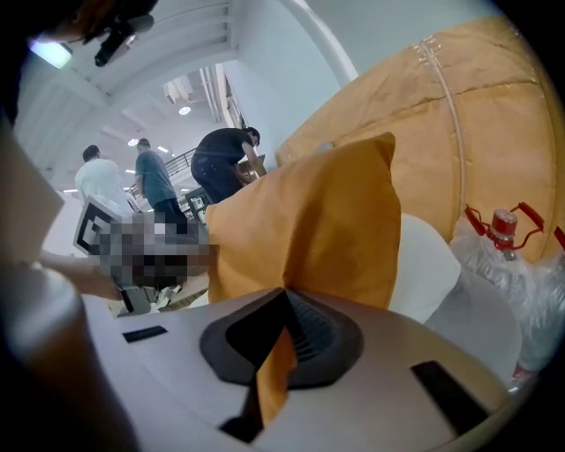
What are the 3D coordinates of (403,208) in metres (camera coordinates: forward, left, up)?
(0.473, -0.535, 0.055)

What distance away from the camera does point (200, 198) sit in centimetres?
201.4

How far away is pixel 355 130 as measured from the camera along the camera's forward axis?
0.517 meters

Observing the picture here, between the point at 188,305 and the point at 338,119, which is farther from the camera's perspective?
the point at 188,305

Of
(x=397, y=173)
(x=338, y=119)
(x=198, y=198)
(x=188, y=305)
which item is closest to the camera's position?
(x=397, y=173)

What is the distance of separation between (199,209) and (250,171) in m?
1.373

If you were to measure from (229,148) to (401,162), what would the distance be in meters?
1.203

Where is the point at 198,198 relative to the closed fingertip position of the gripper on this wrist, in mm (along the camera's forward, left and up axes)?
(1880, 1417, 436)

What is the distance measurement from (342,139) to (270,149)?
1.368 metres

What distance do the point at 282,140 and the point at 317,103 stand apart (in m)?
0.713

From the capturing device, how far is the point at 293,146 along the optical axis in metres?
1.105

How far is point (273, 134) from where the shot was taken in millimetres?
1454

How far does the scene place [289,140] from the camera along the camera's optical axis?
3.688 ft

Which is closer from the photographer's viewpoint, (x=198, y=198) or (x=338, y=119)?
(x=338, y=119)

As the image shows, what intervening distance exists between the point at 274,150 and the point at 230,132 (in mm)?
717

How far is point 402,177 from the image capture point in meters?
0.423

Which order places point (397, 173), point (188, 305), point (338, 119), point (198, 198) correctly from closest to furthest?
1. point (397, 173)
2. point (338, 119)
3. point (188, 305)
4. point (198, 198)

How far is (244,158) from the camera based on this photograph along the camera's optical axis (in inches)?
46.00

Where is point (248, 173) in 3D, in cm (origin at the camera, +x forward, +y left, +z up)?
(120.5, 33.1, 45.5)

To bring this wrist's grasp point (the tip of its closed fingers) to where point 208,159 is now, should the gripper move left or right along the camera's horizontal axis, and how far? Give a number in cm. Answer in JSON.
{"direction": "left", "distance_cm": 62.3}

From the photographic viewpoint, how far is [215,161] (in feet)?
3.301

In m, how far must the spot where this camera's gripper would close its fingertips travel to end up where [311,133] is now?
0.991

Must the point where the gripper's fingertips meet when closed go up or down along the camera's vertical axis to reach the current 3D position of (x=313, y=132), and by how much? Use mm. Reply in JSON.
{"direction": "up", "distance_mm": 648}

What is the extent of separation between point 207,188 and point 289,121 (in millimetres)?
948

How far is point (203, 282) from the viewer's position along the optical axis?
3.714 ft

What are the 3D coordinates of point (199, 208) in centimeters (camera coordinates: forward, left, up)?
(201.3, 139.8, 20.6)
